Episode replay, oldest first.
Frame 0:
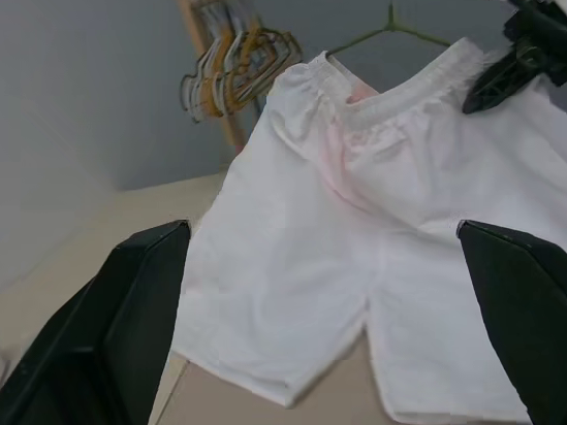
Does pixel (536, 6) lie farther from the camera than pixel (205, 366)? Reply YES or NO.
NO
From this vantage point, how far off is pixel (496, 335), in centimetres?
8.8 cm
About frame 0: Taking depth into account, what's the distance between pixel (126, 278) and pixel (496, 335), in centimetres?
7.7 cm
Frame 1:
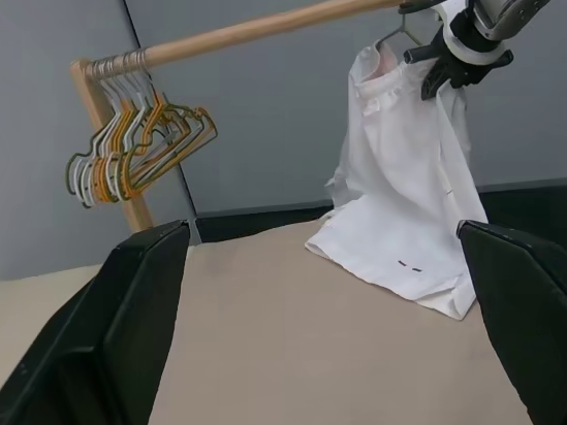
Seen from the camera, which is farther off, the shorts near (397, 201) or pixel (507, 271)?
the shorts near (397, 201)
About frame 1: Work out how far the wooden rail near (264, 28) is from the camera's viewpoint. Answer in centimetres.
58.6 cm
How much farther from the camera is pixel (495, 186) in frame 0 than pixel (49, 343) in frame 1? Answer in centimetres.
28.0 cm
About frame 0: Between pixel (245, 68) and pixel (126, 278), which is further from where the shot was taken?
pixel (245, 68)
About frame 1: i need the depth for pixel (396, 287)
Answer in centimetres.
43.8 cm
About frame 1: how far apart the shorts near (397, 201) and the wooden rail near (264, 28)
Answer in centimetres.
31.4 cm
